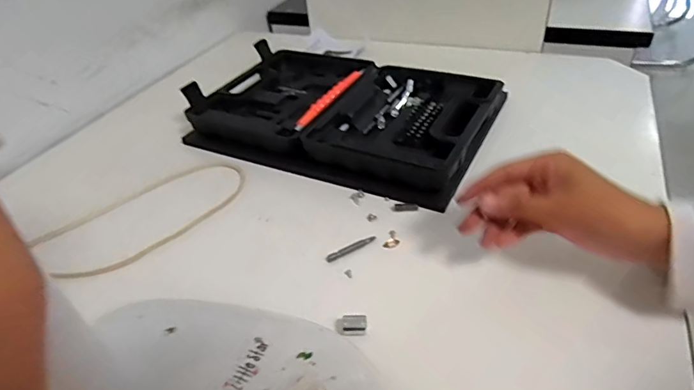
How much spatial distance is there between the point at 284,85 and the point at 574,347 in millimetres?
471

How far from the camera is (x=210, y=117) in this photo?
54.6 centimetres

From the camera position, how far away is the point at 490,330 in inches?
12.90

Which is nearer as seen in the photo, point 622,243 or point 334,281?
point 622,243

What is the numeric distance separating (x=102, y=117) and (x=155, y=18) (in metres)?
0.183

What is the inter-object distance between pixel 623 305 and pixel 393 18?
0.558m

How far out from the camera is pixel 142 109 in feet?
2.101

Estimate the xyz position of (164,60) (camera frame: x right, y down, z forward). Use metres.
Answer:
(-0.282, -0.208, 0.711)

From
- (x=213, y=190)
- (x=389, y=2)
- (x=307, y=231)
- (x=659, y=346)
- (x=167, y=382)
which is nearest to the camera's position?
(x=167, y=382)

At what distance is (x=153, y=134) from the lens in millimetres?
582

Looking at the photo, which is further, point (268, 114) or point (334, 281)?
point (268, 114)

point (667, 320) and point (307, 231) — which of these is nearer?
point (667, 320)

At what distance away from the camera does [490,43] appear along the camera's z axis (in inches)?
28.24

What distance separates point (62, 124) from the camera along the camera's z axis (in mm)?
588

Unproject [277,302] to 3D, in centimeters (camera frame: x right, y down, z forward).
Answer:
(-5.6, 8.6, 37.2)

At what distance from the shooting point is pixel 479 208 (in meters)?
0.342

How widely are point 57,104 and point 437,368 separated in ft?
1.840

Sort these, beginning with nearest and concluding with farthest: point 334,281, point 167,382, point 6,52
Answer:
point 167,382 < point 334,281 < point 6,52

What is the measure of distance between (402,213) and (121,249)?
0.261 meters

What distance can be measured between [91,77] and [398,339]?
55.1 cm

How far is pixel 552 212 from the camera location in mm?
331

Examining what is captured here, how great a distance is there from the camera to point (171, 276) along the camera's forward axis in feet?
1.322

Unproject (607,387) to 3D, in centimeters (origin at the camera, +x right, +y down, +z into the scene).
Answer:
(16.5, 12.2, 29.2)
